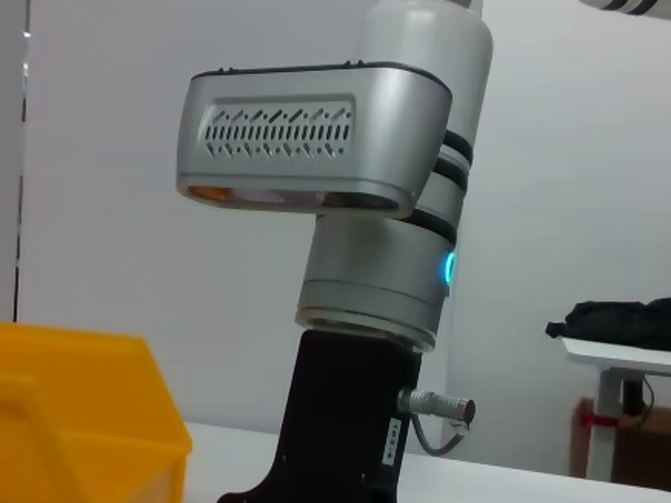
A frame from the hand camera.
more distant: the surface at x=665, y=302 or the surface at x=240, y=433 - the surface at x=665, y=302
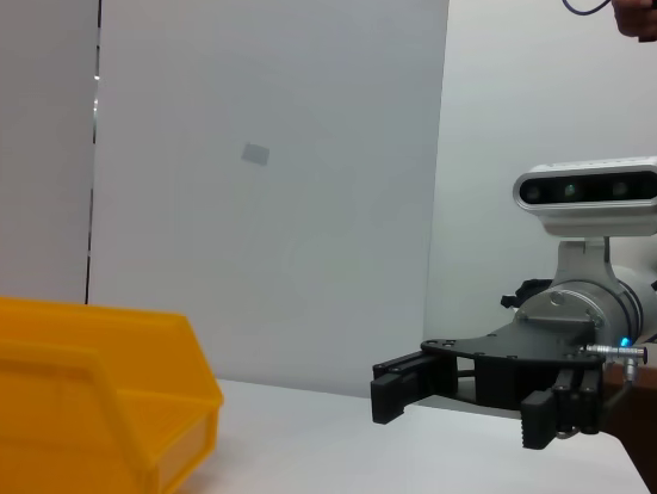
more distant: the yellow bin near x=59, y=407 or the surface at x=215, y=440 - the surface at x=215, y=440
